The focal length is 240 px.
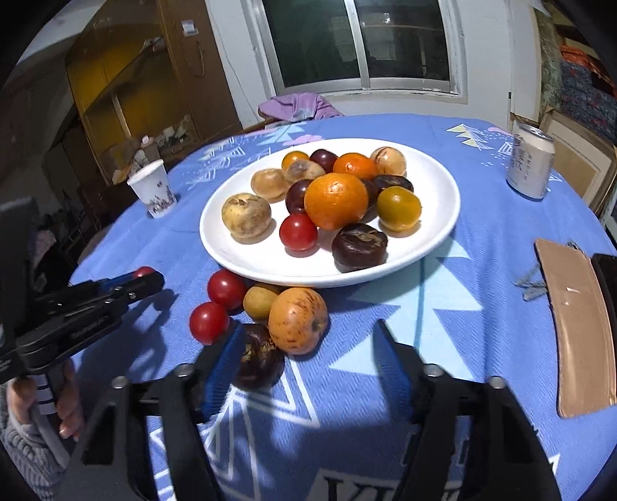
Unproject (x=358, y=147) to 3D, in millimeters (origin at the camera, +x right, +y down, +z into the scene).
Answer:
(66, -158, 293)

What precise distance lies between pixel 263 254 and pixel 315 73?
1483 mm

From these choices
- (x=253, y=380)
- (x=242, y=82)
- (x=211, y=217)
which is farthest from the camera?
(x=242, y=82)

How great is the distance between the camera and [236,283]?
0.169 meters

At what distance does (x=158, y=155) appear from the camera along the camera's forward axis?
107.5cm

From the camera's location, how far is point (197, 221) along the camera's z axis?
11.62 inches

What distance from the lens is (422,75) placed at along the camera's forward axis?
93.6cm

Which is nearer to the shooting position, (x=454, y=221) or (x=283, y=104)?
(x=454, y=221)

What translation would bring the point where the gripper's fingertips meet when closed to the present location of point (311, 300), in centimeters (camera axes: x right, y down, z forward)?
(0.0, -1.5, 0.6)

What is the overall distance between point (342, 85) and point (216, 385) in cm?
154.9

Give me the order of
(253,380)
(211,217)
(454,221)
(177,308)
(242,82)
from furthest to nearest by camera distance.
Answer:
(242,82) > (211,217) > (177,308) > (454,221) > (253,380)

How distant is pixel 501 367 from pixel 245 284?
188mm

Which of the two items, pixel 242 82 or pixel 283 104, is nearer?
pixel 283 104

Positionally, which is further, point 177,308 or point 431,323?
point 177,308

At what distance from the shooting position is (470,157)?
291 millimetres

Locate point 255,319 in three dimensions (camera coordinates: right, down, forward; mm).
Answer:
(-37, 39, 157)

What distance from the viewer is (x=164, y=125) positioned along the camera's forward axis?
126.6 centimetres

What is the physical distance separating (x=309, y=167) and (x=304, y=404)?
0.206 metres

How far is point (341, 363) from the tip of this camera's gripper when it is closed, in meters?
0.032

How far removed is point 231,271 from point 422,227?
16.2 cm

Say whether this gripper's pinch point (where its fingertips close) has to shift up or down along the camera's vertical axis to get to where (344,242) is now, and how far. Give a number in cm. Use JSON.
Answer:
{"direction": "up", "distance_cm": 5.1}

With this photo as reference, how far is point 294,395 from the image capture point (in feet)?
0.417

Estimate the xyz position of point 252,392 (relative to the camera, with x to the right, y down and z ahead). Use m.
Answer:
(-0.036, 0.082, 0.131)

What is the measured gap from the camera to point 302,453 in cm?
10.0

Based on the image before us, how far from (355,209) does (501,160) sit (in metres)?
0.332

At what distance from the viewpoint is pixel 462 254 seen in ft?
0.559

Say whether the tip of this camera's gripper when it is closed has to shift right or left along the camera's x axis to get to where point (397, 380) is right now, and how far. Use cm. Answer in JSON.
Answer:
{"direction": "right", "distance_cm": 3.2}
